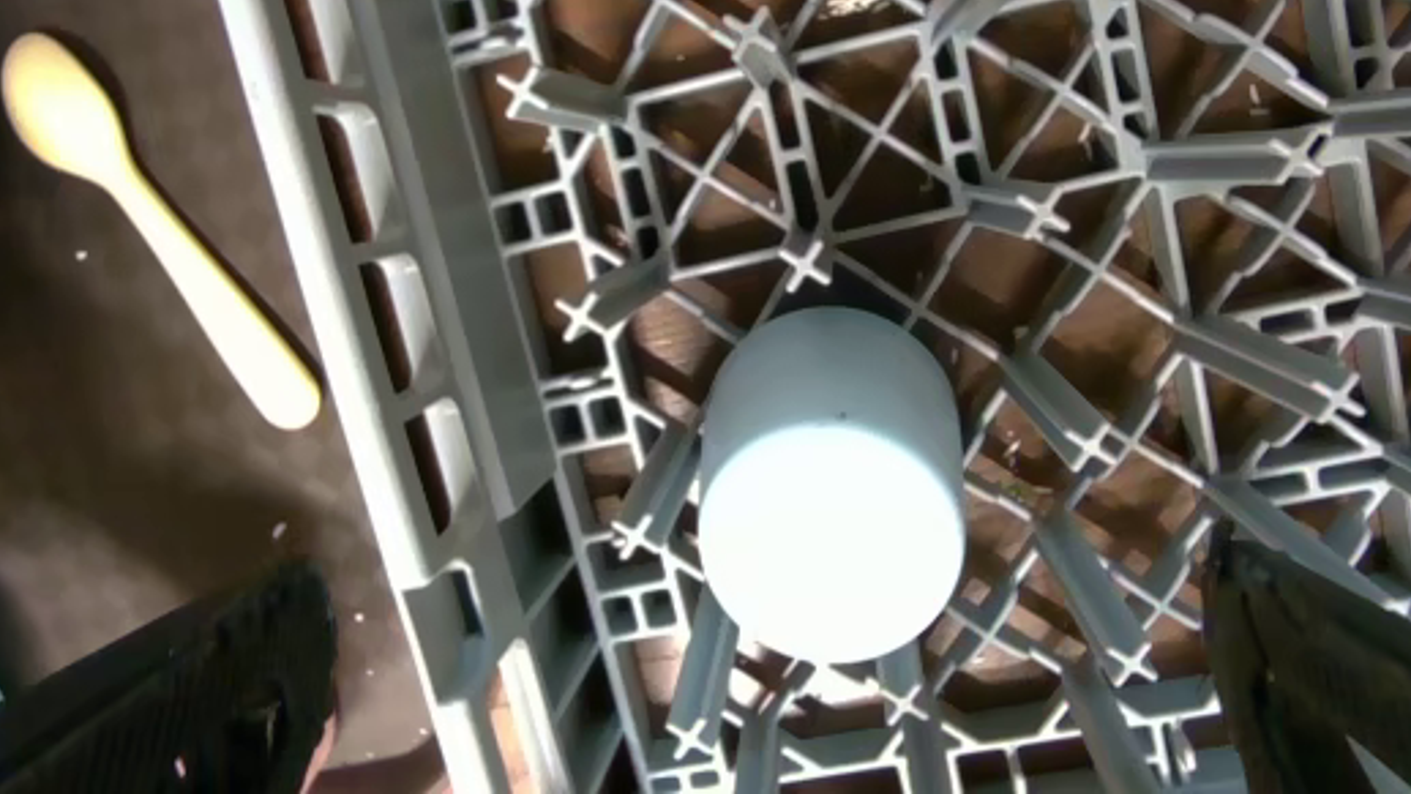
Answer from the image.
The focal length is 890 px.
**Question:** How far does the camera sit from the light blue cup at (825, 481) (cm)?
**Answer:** Maybe 18.6cm.

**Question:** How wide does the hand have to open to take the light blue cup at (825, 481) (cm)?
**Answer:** 5.6cm, roughly.

